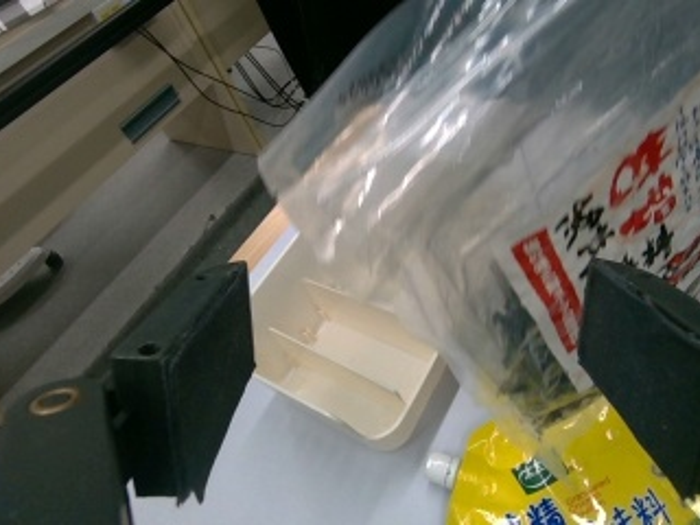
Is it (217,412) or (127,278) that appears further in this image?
(127,278)

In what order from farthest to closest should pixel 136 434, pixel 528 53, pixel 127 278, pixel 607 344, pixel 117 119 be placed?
pixel 127 278 > pixel 117 119 > pixel 528 53 > pixel 607 344 > pixel 136 434

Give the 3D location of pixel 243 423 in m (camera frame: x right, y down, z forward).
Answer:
(-0.090, 0.137, 0.406)

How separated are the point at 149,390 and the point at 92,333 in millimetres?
1581

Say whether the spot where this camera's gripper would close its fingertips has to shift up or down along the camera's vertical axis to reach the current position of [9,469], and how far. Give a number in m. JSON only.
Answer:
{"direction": "down", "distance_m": 0.016}

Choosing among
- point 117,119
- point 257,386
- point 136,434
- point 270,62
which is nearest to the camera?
point 136,434

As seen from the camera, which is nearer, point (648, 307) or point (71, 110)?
point (648, 307)

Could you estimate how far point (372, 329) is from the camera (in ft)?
1.307

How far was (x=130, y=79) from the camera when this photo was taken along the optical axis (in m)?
1.349

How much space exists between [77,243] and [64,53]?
0.988 meters

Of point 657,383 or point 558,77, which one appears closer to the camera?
point 657,383

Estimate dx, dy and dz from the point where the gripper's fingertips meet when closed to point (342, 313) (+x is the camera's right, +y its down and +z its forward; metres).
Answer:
(-0.021, 0.038, 0.300)

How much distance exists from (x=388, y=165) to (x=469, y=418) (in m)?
0.280

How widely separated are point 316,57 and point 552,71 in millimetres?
1322

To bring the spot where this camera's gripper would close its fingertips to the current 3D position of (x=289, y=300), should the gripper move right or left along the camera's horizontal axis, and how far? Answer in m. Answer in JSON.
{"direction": "left", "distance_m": 0.065}

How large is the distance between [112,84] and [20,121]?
255mm

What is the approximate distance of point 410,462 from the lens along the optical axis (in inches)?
13.51

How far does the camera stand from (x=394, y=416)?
1.173 feet

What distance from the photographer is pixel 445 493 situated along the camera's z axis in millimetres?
323

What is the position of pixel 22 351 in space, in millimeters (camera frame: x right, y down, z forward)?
(-1013, 275, 1494)

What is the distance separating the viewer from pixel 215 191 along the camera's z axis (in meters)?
1.706

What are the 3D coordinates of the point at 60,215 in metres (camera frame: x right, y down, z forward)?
(-0.780, -0.127, 1.296)

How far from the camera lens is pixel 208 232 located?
157.5cm

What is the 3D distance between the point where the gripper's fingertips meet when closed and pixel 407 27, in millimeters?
68

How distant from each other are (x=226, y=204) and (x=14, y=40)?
2.323ft

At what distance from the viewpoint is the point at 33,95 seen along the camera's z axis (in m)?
0.917

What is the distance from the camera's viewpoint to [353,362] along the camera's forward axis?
40.7 cm
